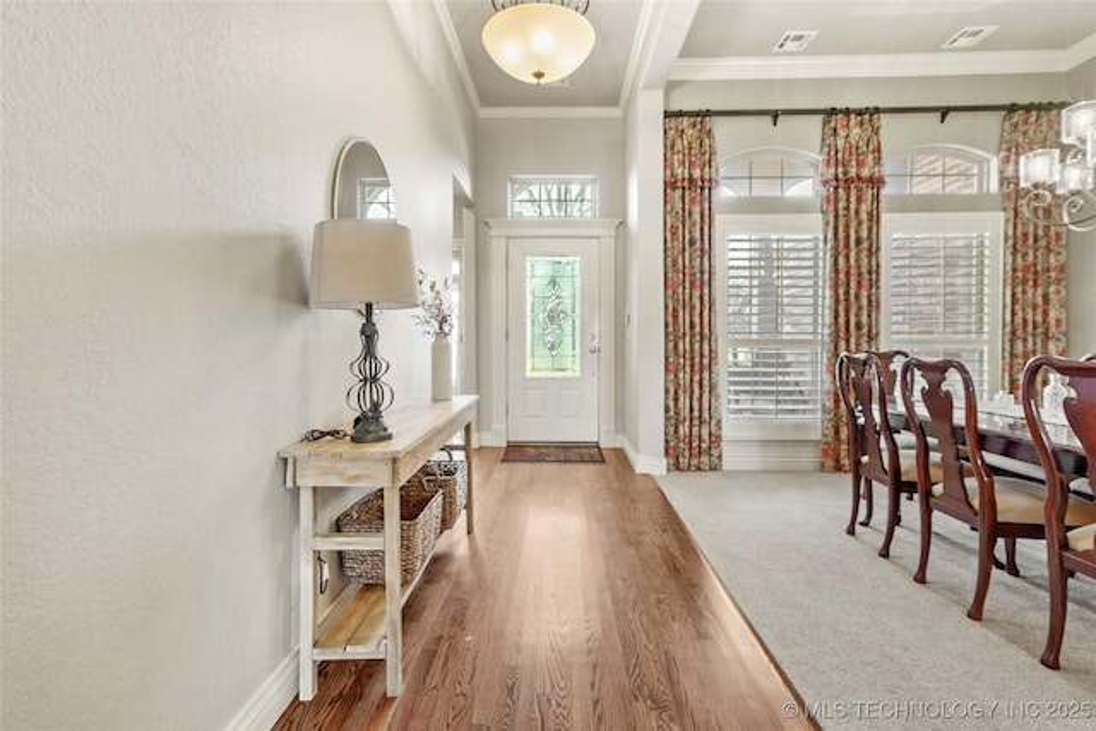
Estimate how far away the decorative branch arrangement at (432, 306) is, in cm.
306.9
